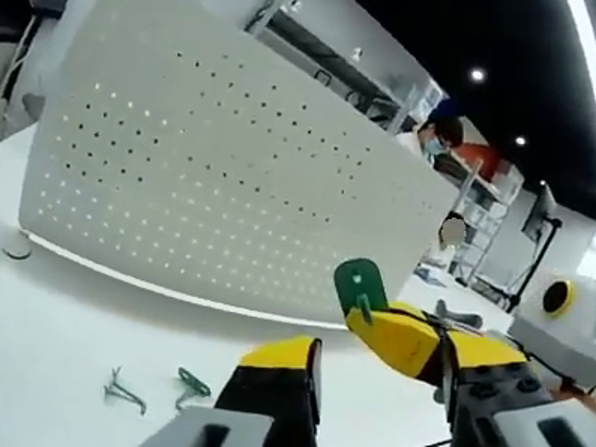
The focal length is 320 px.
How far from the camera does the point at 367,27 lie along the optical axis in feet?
9.186

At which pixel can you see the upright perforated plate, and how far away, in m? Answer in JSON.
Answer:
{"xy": [210, 174], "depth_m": 0.403}

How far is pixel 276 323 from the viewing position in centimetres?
54.3

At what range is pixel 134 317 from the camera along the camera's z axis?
366 millimetres

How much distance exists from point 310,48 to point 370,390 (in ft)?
8.805

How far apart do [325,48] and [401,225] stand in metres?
2.211

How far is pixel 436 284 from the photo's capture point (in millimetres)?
1495

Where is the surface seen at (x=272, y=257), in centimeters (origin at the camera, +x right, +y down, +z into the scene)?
(-4.1, 5.3, 49.5)

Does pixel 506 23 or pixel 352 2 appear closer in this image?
pixel 506 23

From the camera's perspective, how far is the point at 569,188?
4206 millimetres

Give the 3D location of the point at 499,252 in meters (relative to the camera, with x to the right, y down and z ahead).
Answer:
(3.421, 0.593, 4.678)

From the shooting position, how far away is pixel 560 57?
189.2 centimetres

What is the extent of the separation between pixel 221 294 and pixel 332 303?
217 mm

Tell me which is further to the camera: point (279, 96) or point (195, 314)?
point (195, 314)

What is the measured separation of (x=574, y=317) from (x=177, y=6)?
0.468 meters

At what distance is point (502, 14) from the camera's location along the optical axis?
192.3cm

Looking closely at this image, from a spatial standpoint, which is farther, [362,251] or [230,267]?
[362,251]

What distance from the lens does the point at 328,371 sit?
18.62 inches
